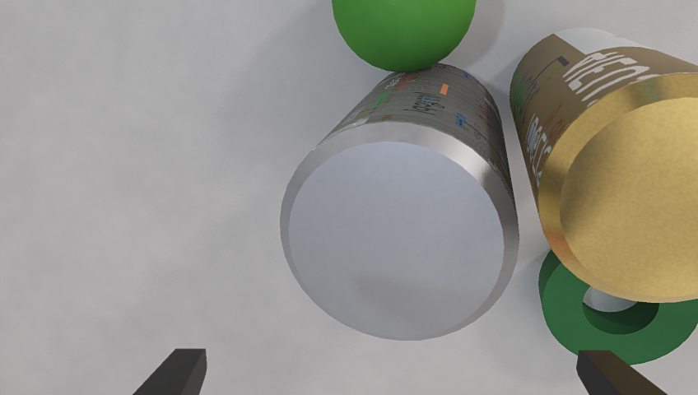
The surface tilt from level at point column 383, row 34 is 23°.
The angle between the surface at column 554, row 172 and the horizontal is 45°.
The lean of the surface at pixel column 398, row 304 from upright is 90°.
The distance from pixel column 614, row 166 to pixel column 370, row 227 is 6.0 centimeters.
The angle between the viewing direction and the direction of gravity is 25°.
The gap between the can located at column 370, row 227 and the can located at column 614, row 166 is 0.5 centimeters.
